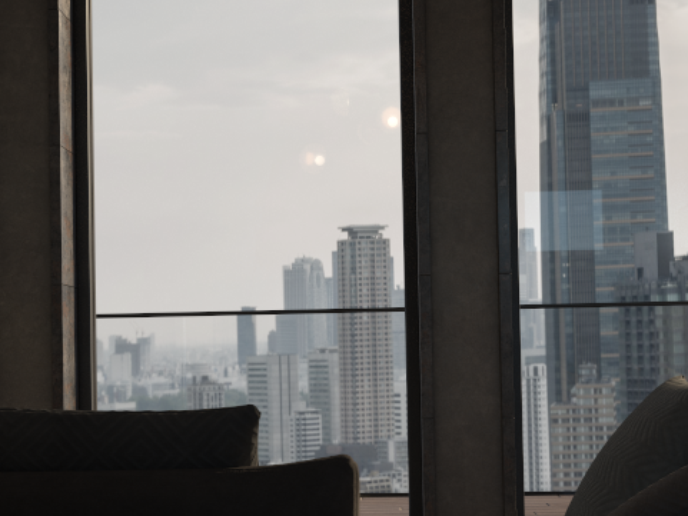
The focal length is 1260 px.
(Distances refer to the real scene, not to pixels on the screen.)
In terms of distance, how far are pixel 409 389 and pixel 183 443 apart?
3.83m

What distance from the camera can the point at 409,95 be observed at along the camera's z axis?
5.66 meters

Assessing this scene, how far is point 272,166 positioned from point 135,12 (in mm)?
953

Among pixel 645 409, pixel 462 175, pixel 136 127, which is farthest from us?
pixel 136 127

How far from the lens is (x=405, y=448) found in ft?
18.3

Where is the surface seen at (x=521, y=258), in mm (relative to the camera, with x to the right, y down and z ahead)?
(780, 3, 5618)

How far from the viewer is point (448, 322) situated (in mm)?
5338

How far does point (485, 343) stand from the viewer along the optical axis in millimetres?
5326

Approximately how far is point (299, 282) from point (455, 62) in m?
1.17

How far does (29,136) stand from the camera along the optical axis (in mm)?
5486

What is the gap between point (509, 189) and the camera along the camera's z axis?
561 cm

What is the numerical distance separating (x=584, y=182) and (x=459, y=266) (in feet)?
2.40

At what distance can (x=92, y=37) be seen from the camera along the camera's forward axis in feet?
19.0

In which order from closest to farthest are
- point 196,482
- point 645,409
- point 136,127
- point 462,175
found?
point 196,482 < point 645,409 < point 462,175 < point 136,127

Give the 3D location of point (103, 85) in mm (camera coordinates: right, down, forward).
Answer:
(-1097, -787, 5770)

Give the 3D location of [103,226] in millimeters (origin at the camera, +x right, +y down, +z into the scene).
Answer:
(-1092, -142, 5711)

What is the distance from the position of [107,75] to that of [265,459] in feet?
6.19

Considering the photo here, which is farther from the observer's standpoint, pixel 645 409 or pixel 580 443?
pixel 580 443

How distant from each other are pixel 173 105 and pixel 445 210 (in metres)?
1.35

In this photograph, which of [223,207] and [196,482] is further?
[223,207]

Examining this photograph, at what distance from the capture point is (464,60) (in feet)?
17.8

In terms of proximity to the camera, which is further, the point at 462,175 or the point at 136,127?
the point at 136,127

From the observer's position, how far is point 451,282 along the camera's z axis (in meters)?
5.36
